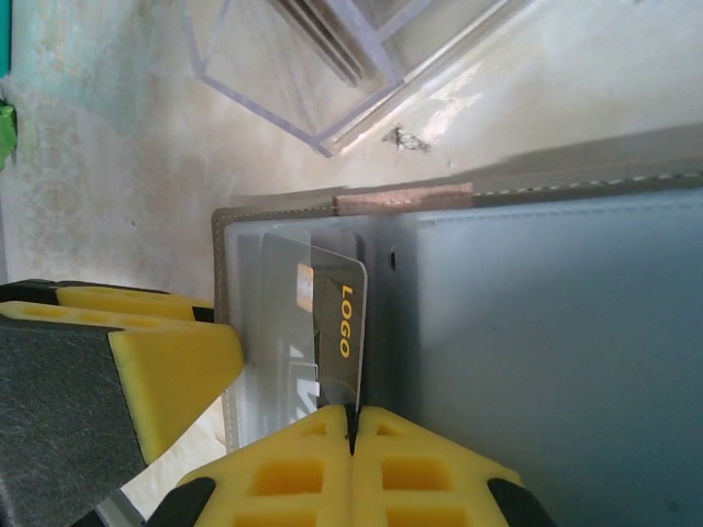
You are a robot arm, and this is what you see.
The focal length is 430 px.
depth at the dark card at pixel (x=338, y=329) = 9.8 cm
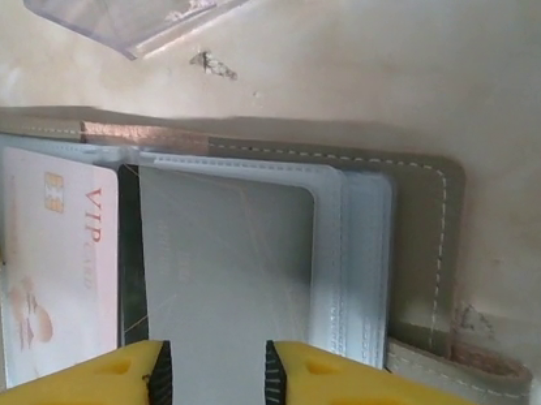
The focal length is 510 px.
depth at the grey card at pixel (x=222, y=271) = 12.5 cm
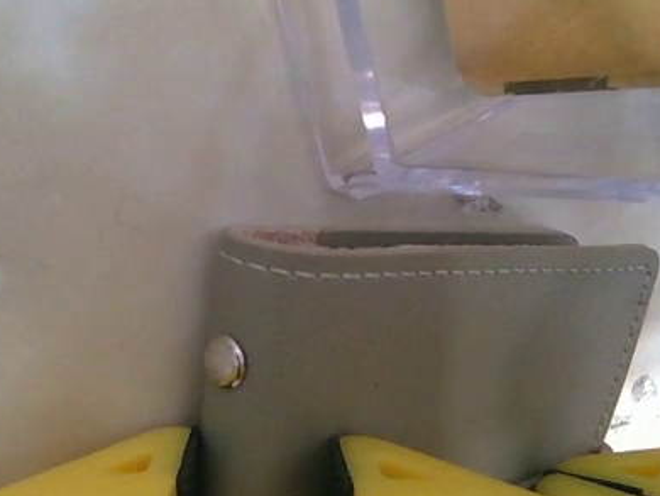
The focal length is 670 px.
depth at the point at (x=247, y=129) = 8.5 cm
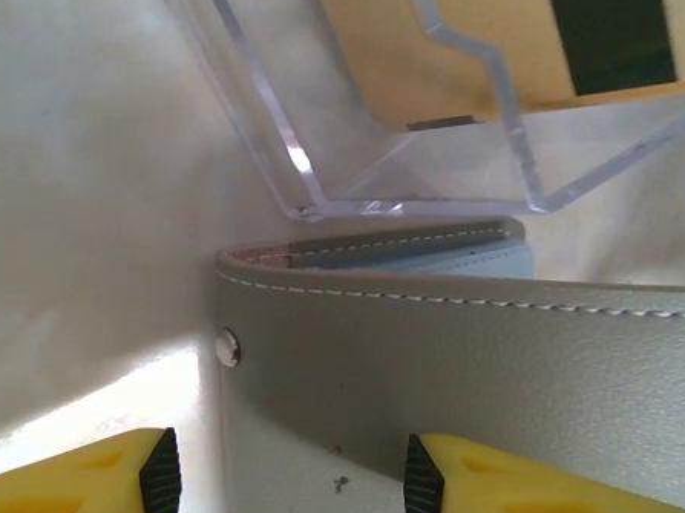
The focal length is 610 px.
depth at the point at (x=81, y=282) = 9.9 cm
